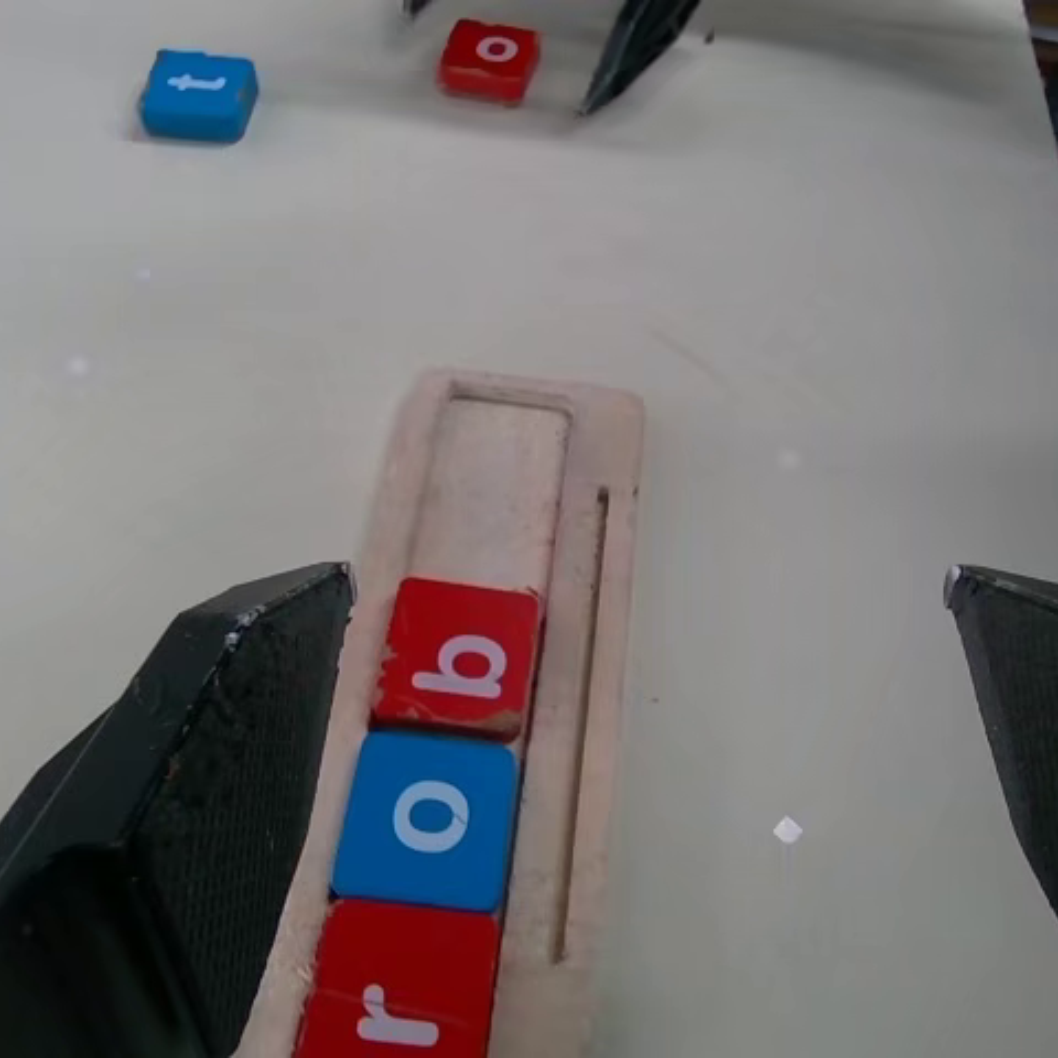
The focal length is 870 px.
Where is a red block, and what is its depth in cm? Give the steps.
Pixel: (488, 65)
Edge pixels: (444, 52), (533, 70)
Span in the image = √((533 − 444)² + (70 − 52)²) = 91 px
Actual span ≈ 3.1 cm
Depth = focal length × actual span ÷ span in the image = 870 × 3.1 ÷ 91 = 29.6 cm
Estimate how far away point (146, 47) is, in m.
0.291
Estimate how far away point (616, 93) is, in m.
0.291
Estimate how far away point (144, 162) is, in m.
0.261
